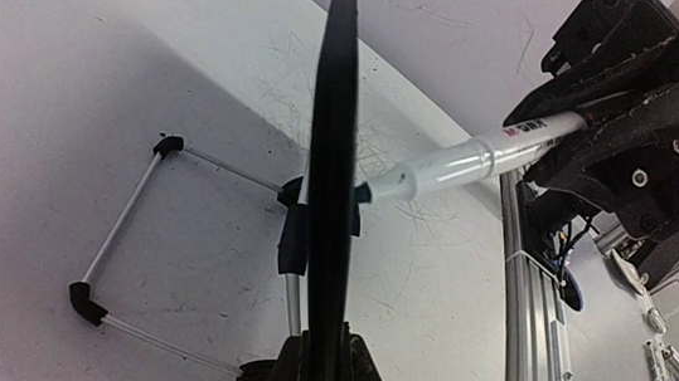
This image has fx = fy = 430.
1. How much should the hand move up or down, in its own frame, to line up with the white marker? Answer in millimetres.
up: 43
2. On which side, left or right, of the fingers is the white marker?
right
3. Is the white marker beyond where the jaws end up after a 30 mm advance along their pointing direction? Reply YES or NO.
NO
